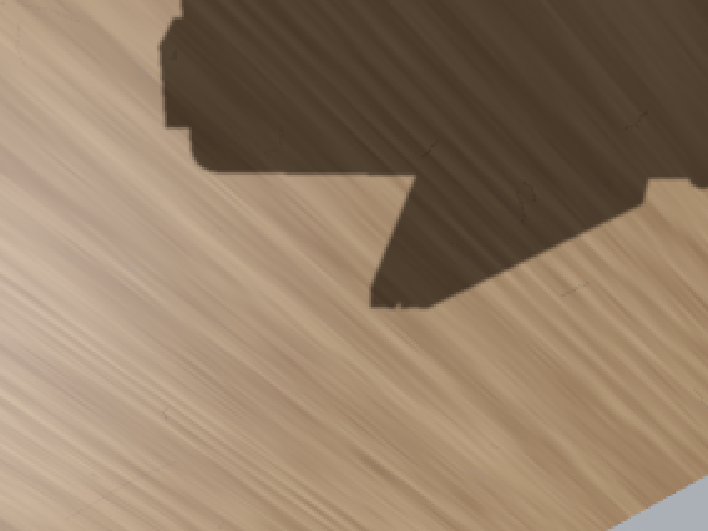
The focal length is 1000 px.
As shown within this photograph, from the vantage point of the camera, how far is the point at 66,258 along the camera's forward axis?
15.3cm

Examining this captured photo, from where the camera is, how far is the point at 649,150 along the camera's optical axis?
0.146m

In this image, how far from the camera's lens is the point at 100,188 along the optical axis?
147 mm

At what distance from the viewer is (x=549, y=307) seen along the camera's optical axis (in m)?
0.161

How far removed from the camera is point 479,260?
0.511 ft

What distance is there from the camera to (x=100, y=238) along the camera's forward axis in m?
0.151

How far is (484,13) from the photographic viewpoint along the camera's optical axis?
0.135 meters

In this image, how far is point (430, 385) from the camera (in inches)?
6.65

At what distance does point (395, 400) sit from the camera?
171 millimetres

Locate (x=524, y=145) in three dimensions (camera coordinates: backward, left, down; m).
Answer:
(-0.145, -0.024, -0.017)
